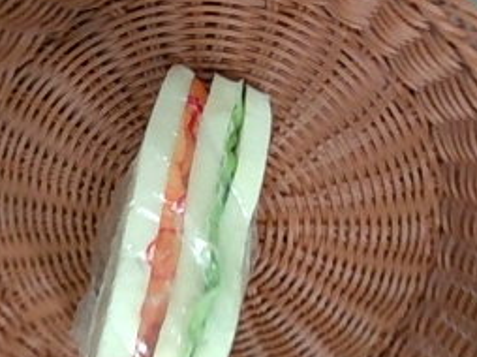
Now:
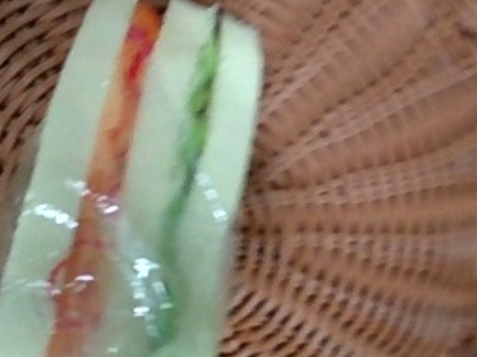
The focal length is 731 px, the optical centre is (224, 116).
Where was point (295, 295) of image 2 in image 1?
[298, 266]
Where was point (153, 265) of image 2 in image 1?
[205, 244]
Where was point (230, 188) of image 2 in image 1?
[252, 197]
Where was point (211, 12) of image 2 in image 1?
[239, 84]
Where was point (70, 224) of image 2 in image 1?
[156, 219]
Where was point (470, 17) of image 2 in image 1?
[410, 83]
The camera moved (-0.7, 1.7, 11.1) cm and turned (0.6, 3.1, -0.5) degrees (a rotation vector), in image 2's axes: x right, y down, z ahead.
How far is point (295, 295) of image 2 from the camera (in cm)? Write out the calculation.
Same point in image 1: (298, 266)
Lens distortion: small
Without the rotation = (298, 266) rotated by (-0.6, -3.1, 0.5) degrees = (257, 274)
Disparity in x = 257 - 295 = -38 px
Pixels from centre = 257 - 224 = 33 px
Depth = (focal length × move right - pixels from centre × move ahead) / disparity = (731 × (-0.7) - 33 × 11.1) / (-38) = (-511.7 - 366.3) / (-38) = -878 / (-38) = 23.1 cm
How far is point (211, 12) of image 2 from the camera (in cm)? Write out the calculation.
Same point in image 1: (239, 84)
Lens distortion: small
Without the rotation = (239, 84) rotated by (-0.6, -3.1, 0.5) degrees = (200, 92)
Disparity in y = 92 - 12 = 80 px
Pixels from centre = 92 - 116 = -24 px
Depth = (focal length × move down - pixels from centre × move ahead) / disparity = (731 × 1.7 - (-24) × 11.1) / 80 = (1242.7 - (-266.4)) / 80 = 1509.1 / 80 = 18.9 cm
